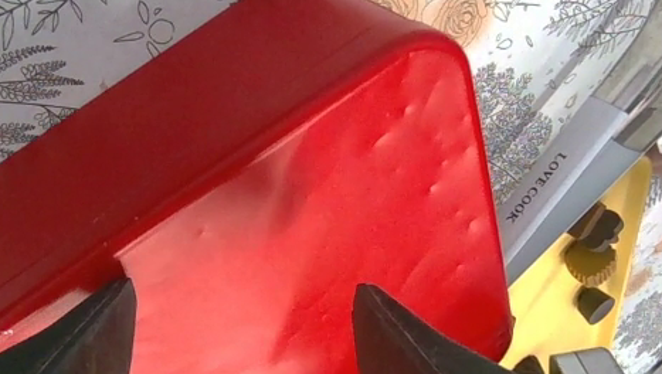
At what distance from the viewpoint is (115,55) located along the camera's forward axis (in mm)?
179

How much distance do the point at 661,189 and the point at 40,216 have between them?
0.430 meters

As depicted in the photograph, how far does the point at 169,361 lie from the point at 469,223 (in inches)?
4.03

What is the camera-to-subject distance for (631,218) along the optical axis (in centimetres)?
41.4

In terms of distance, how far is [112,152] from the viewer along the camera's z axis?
159mm

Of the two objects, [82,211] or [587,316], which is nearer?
[82,211]

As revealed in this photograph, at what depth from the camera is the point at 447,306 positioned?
8.57 inches

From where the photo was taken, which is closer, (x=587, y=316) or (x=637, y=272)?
(x=587, y=316)

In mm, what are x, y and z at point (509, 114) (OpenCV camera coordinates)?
(84, -35, 307)

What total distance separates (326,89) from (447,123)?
4.0 centimetres

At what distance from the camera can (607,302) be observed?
0.457 metres

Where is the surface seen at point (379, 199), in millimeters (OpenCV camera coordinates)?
(13, 3, 171)

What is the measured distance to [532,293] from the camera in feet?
1.391

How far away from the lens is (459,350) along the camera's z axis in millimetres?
101

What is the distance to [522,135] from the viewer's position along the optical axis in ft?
1.058

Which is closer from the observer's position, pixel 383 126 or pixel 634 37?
pixel 383 126

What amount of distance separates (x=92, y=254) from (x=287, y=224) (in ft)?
0.163

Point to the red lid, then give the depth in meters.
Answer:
(289,224), 0.159 meters
